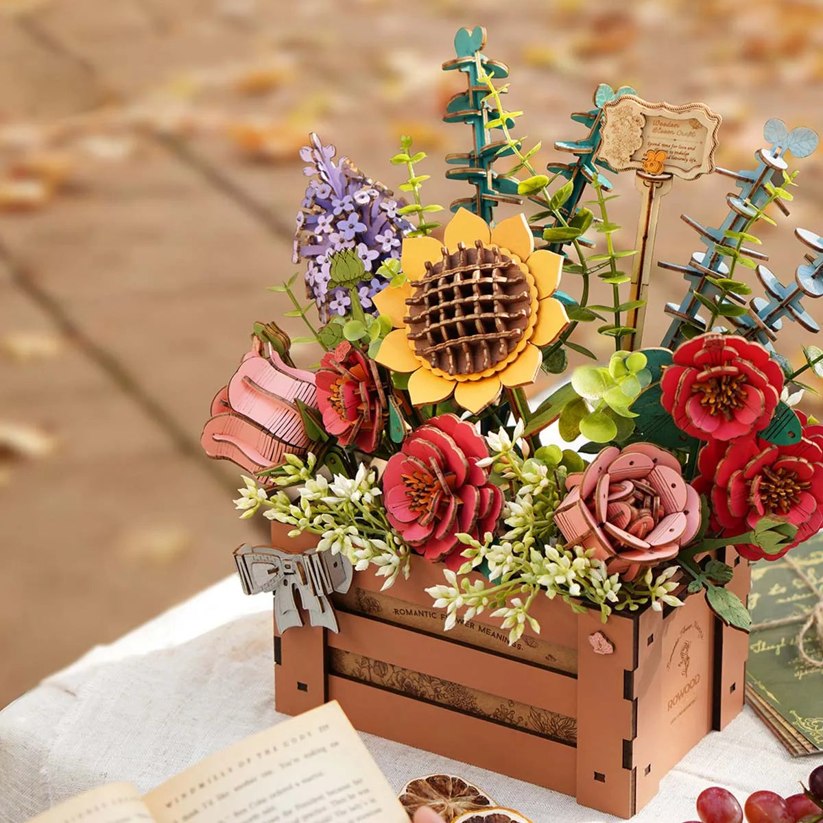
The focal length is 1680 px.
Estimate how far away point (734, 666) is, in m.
0.667
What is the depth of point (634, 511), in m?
0.572
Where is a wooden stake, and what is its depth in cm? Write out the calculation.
Pixel: (645, 248)
Edge pixels: (631, 350), (654, 174)
Apparent span = √((654 - 631)² + (350 - 174)²) = 177 px
Actual span ≈ 6.6 cm
Depth = focal length · actual span / apparent span = 1680 · 6.6 / 177 = 62.6 cm
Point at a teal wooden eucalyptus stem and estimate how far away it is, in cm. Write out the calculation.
Pixel: (477, 120)
Edge pixels: (468, 29), (487, 222)
Apparent span = √((487 - 468)² + (222 - 29)²) = 194 px
Actual span ≈ 7.5 cm
Depth = focal length · actual span / apparent span = 1680 · 7.5 / 194 = 64.9 cm
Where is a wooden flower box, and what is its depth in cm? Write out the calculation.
Pixel: (527, 686)
Edge pixels: (277, 657), (741, 706)
Apparent span = √((741 - 277)² + (706 - 657)²) = 467 px
Actual span ≈ 17.7 cm
Depth = focal length · actual span / apparent span = 1680 · 17.7 / 467 = 63.7 cm
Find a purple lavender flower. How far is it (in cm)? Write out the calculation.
Pixel: (345, 227)
Edge pixels: (333, 147), (346, 311)
Apparent span = √((346 - 333)² + (311 - 147)²) = 165 px
Actual span ≈ 6.3 cm
Depth = focal length · actual span / apparent span = 1680 · 6.3 / 165 = 64.1 cm
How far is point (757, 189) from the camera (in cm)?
60.9
